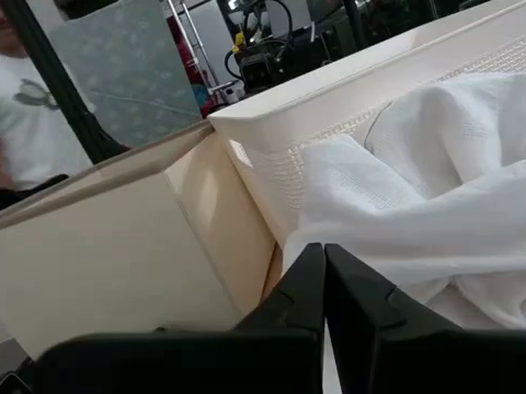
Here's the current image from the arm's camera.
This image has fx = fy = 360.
Prompt: Is the white garment at (486, 208) left or right of the gripper, and by how much, in inches?
Response: 2.9 to the right

Prompt: What is the depth gap between the gripper fingertips and the white garment at (486, 208), along the approach direction only, in inches?
Response: 1.8

